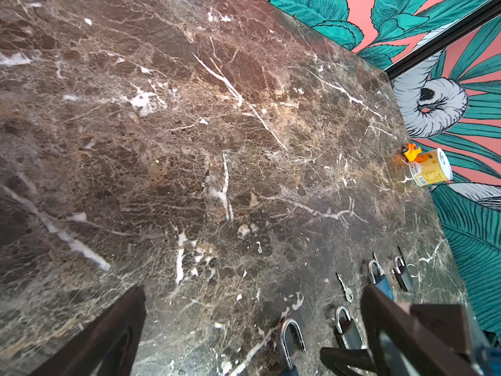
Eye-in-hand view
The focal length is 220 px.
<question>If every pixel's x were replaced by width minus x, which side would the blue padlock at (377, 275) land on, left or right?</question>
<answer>Left</answer>
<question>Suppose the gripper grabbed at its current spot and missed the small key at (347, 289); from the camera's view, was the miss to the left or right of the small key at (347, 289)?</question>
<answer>Left</answer>
